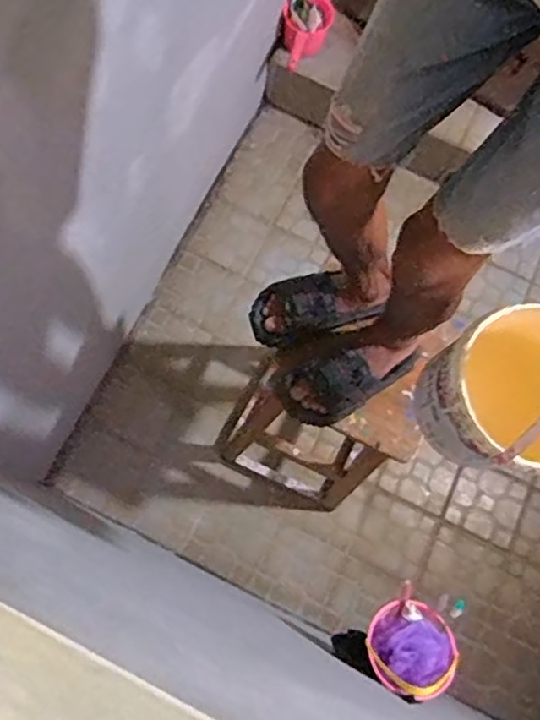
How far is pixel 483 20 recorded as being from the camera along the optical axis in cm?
58.2

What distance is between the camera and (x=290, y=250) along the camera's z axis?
203.0 cm

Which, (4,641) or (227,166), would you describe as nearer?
(4,641)

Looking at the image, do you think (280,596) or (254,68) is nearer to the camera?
(280,596)

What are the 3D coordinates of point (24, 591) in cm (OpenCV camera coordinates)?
(-61.2, 57.7, 157.1)

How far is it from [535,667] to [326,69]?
1788 millimetres

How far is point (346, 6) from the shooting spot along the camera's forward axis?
2.14 m

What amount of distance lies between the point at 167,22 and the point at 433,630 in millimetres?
1211

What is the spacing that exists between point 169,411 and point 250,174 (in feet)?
2.67

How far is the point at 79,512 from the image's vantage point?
171.3 cm

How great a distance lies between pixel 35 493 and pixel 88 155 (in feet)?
3.20

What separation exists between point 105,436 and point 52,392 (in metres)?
0.30

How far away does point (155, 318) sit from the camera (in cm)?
191.1

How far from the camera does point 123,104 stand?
1150mm

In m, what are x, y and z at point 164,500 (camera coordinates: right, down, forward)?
(-0.300, 0.394, 1.792)

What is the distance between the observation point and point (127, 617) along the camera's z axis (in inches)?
62.26

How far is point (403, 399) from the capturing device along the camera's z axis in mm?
1176

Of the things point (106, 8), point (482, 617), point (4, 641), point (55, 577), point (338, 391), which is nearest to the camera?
point (4, 641)

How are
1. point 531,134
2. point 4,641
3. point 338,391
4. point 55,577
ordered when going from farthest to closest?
1. point 55,577
2. point 338,391
3. point 531,134
4. point 4,641

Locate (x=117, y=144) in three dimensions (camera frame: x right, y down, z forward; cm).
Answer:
(-29.3, -41.1, 119.8)

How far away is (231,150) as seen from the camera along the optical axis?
80.90 inches

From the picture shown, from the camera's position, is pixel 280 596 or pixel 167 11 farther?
pixel 280 596

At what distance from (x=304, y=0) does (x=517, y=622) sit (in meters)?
1.89
